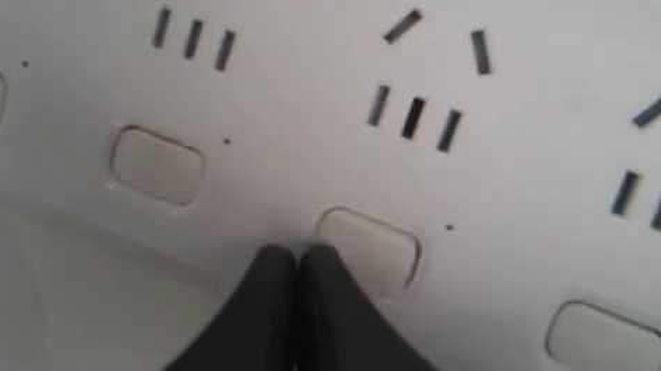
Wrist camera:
**Question:** How far left/right, up/down and in/out from the fingertips is the power strip near (304, 70)? Give it in m. Roughly is fine. Digits only. Use signs: + is right and up and forward.
**Answer:** +0.00, +0.04, +0.02

